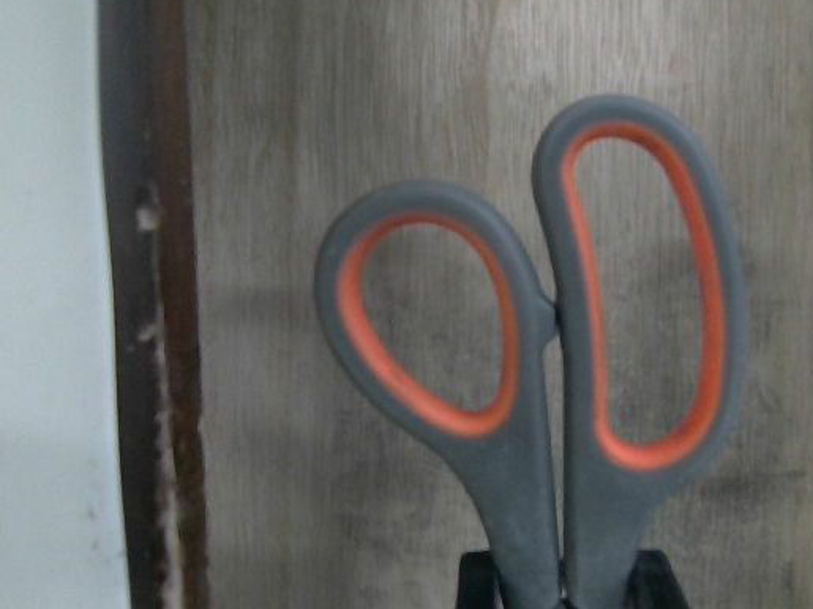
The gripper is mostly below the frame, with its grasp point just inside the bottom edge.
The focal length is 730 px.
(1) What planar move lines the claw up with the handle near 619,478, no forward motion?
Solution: Approximately 0.009 meters to the right and 0.033 meters up.
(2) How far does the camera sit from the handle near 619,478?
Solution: It's 0.139 meters away.
